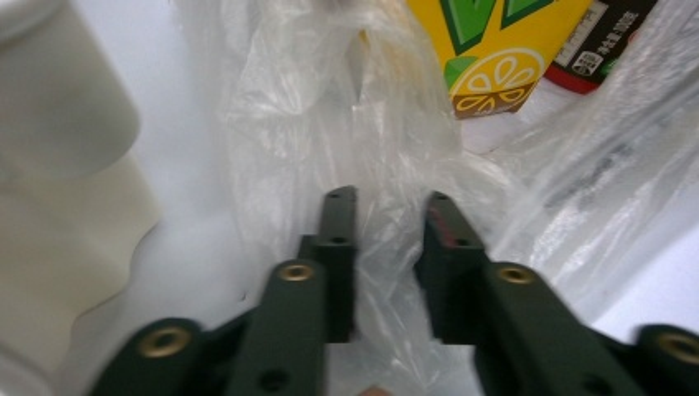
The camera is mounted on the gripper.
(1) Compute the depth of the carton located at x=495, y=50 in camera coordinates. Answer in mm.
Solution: 113 mm
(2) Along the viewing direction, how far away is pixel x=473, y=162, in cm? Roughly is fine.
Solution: 11 cm
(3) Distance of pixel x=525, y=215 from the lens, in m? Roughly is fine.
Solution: 0.10 m
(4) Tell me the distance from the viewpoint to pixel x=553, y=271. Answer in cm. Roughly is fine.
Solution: 10 cm
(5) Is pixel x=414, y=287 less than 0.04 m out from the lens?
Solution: no
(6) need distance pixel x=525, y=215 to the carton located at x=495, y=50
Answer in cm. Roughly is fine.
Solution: 5 cm
